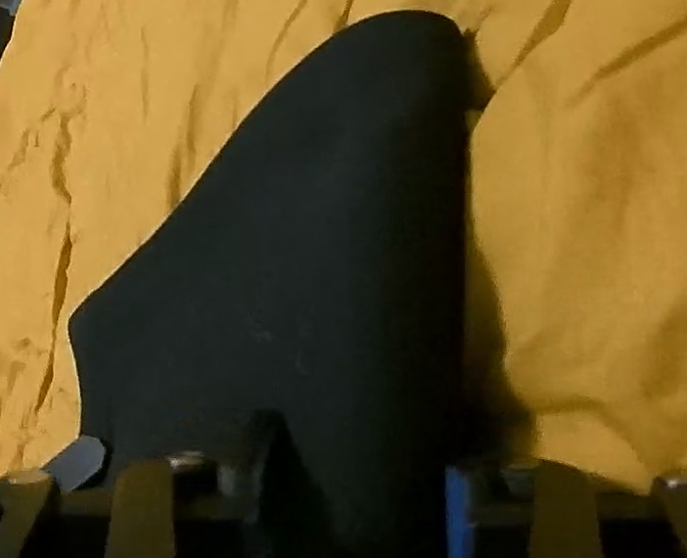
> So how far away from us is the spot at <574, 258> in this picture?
About 125 mm.
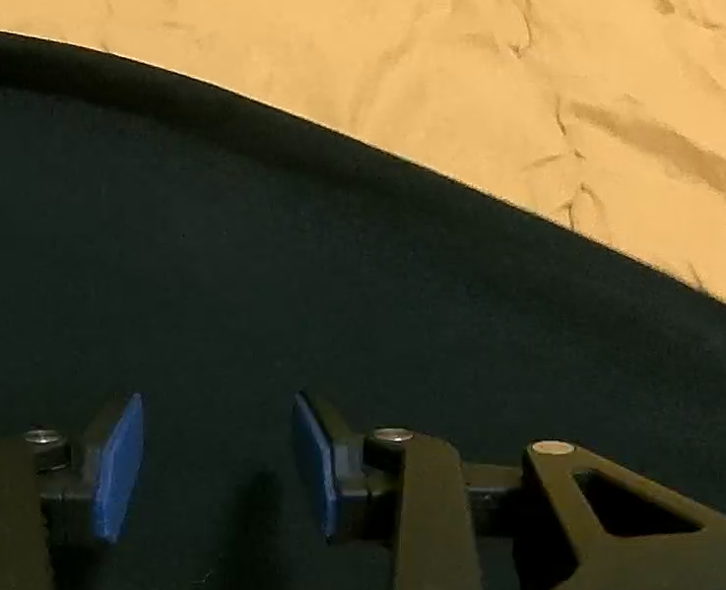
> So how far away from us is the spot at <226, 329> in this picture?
About 216 mm.
